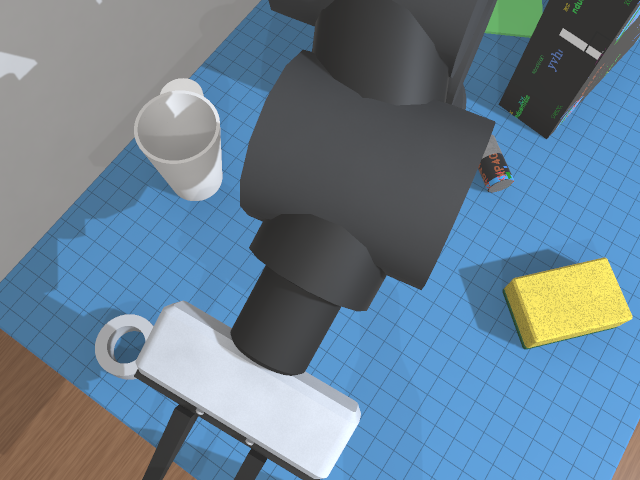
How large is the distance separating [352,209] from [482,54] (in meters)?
0.421

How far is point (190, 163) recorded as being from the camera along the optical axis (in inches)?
19.64

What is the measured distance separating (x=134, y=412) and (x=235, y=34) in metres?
0.398

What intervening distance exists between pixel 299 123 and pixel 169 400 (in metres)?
0.308

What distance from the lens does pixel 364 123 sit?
30.0 centimetres

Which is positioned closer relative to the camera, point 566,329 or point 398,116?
point 398,116

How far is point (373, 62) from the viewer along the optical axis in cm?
30.4

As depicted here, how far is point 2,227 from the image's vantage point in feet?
3.348

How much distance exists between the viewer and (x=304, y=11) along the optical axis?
1.095 ft

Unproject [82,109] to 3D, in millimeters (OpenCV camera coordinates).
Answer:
(-401, -220, 1031)

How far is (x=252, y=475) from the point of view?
0.354 m

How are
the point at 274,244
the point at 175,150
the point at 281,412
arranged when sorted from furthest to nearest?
the point at 175,150 → the point at 281,412 → the point at 274,244

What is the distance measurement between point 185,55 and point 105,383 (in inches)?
33.40

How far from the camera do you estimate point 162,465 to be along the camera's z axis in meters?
0.366

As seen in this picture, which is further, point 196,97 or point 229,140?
point 229,140

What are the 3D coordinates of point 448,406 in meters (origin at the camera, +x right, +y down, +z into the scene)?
(0.108, 0.140, 0.513)

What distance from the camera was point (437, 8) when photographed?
0.968ft

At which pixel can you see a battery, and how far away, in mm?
(494,168), 570 mm
